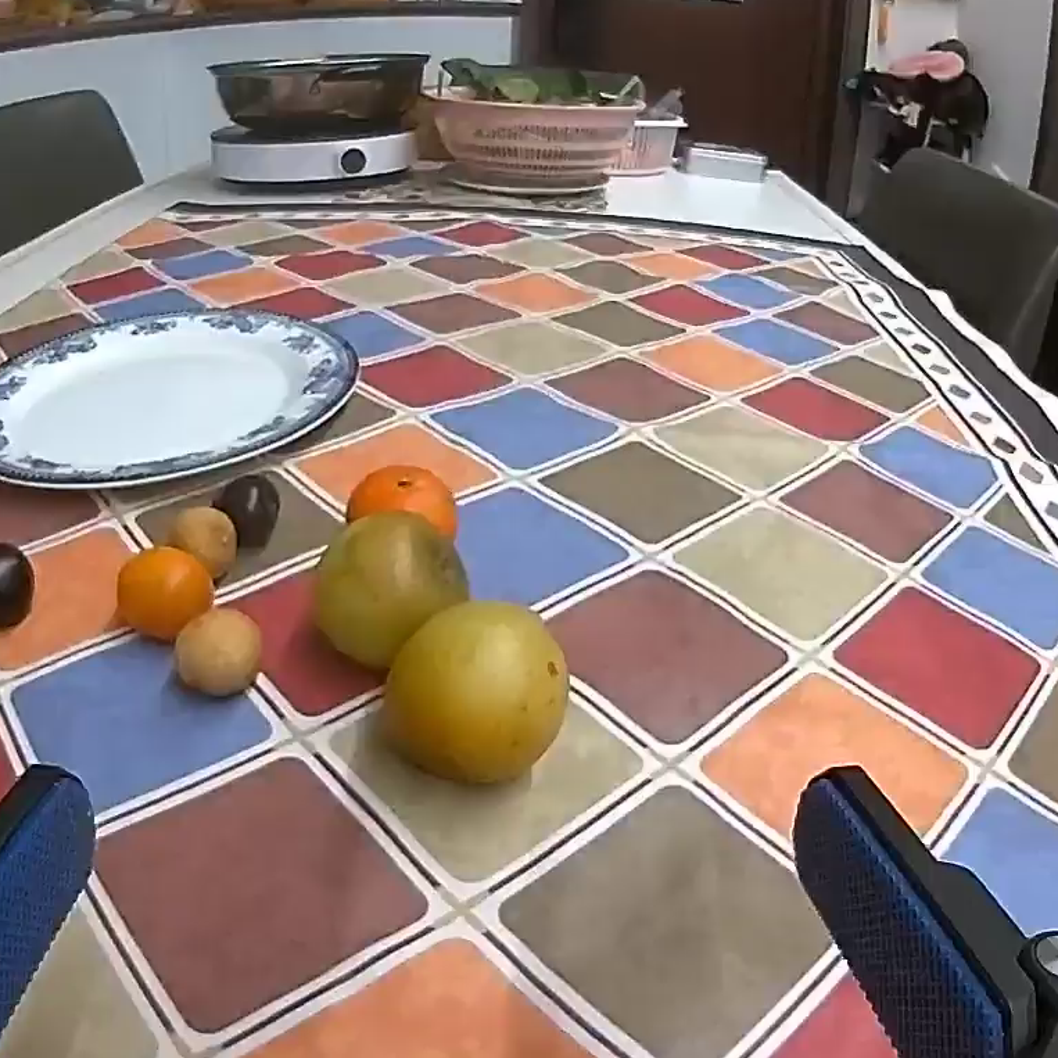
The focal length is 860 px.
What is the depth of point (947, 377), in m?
0.49
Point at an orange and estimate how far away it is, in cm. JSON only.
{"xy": [165, 587], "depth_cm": 26.5}
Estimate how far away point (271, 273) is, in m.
0.63
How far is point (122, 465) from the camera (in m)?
0.36
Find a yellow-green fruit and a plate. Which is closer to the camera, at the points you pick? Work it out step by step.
Yellow-green fruit: pixel (481, 680), depth: about 20.8 cm
Plate: pixel (150, 398), depth: about 43.2 cm
Compare the depths: 20.8 < 43.2
Closer: yellow-green fruit
